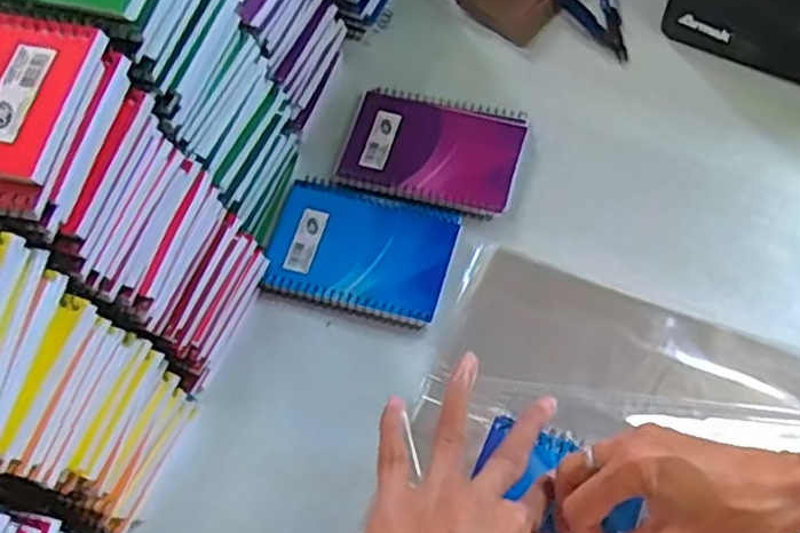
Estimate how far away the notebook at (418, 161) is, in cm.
57.7
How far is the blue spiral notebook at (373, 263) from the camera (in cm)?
54.4
